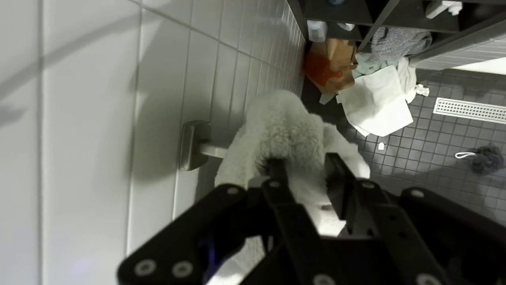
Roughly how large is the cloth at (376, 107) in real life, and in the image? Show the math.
True size ~ 30.3 cm
Endpoints: (364, 75), (386, 134)
Size in the image = sqrt((386 - 364)**2 + (134 - 75)**2) = 63 px
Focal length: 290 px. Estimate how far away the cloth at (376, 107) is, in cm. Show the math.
Distance from the camera = focal length * true size / size in the image = 290 * 30.3 / 63 = 139.5 cm
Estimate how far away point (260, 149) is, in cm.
17.4
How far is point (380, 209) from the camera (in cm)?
10.2
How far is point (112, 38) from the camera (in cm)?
18.6
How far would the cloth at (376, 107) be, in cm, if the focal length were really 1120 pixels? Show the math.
Distance from the camera = focal length * true size / size in the image = 1120 * 30.3 / 63 = 538.7 cm
